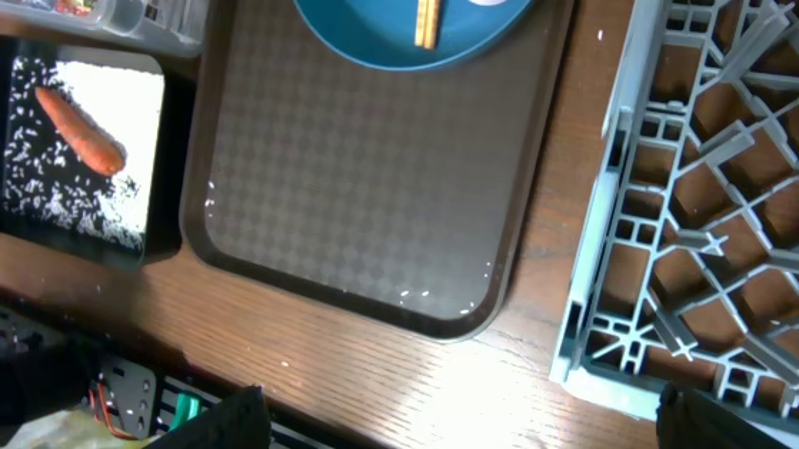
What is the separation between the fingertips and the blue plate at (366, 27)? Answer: 341 mm
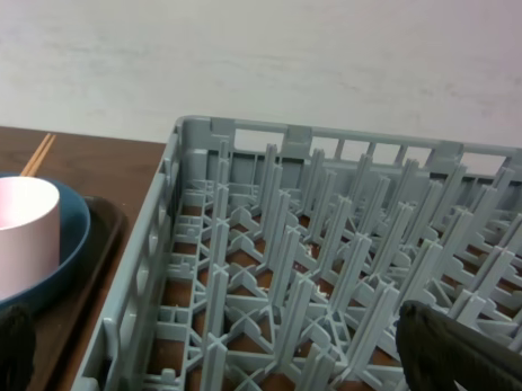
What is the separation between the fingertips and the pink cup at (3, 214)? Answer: 272 mm
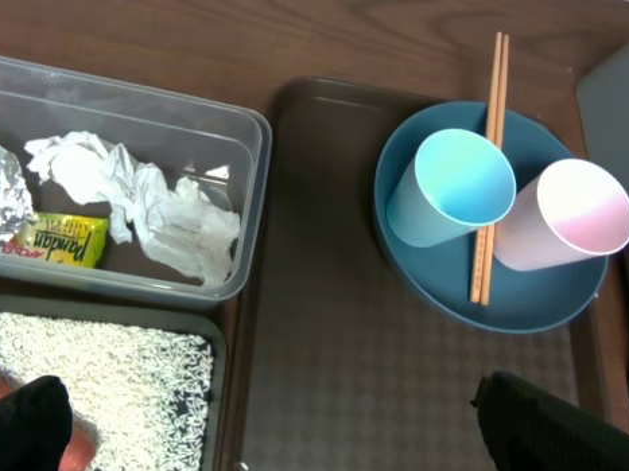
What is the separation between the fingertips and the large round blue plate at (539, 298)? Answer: 348 mm
